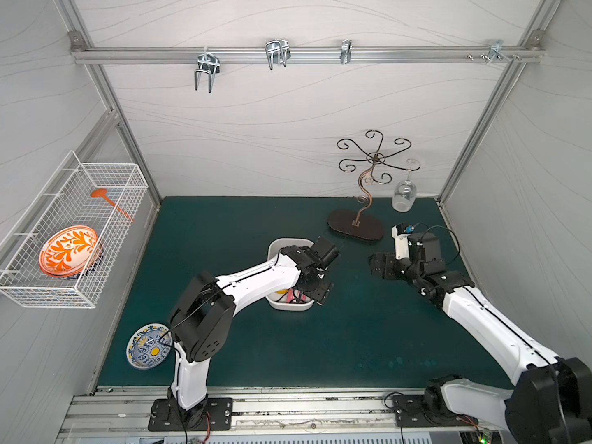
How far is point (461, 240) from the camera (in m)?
1.169
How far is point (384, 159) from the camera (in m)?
0.905
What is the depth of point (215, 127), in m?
1.021
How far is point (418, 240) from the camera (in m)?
0.656
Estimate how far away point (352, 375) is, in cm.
81.4
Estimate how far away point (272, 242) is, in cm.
101.1
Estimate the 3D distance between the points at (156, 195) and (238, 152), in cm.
39.4
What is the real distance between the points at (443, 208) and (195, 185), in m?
1.036
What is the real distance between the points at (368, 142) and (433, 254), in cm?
44.8
